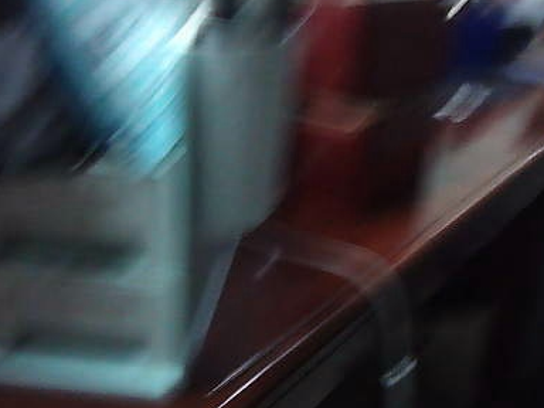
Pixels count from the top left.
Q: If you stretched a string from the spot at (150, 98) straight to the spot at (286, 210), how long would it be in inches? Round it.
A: 12 inches.
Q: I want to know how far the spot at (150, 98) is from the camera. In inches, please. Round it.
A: 12 inches.
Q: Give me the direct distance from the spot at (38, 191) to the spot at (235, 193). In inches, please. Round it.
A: 4 inches.
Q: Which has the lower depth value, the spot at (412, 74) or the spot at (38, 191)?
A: The spot at (38, 191).
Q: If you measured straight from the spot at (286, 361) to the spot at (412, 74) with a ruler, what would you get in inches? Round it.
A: 13 inches.
